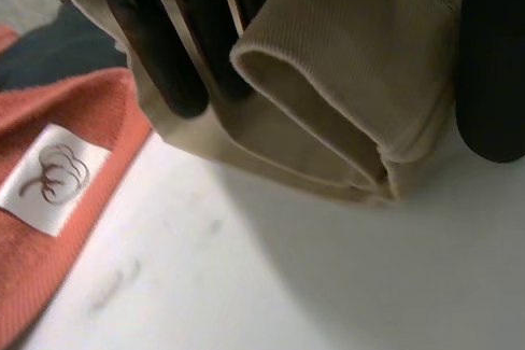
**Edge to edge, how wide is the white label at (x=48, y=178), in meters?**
0.033 meters

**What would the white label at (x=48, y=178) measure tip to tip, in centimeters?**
4.8 centimeters

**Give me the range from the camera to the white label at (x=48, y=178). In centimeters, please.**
19.9 centimeters

